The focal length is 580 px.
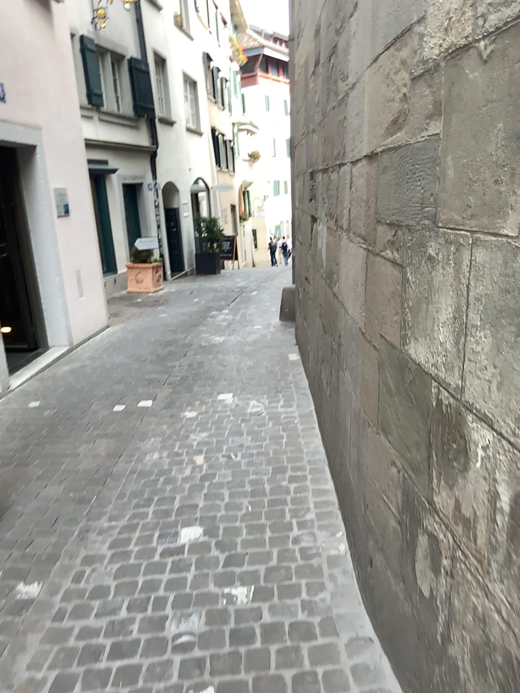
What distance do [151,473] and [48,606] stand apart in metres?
1.11

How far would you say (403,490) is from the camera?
165 centimetres

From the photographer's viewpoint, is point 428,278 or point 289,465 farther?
point 289,465

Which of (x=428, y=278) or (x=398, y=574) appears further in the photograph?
(x=398, y=574)

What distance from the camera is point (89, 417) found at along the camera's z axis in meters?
4.18

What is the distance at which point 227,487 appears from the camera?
3.08 metres

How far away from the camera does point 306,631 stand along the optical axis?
2.01 metres

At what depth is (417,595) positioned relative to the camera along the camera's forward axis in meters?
1.57

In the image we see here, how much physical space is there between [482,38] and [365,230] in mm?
1003

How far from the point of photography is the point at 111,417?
430 centimetres

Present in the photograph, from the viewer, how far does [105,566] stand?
2.49 meters

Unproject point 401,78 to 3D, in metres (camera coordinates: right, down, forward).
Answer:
(0.38, -0.69, 1.53)

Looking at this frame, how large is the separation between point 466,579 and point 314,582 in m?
1.13

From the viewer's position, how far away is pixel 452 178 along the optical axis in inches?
46.8

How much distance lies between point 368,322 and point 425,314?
61cm

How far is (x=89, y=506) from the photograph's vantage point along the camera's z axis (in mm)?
3016

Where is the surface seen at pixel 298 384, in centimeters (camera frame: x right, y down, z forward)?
(32, 38, 480)

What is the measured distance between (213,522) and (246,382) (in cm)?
227

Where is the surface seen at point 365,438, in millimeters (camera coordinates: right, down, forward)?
(393, 367, 2127)

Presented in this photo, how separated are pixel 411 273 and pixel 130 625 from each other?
5.29 feet

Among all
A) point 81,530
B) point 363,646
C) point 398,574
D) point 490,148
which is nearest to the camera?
point 490,148

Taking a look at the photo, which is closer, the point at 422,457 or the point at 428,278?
the point at 428,278

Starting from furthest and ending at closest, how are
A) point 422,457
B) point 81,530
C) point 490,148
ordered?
1. point 81,530
2. point 422,457
3. point 490,148
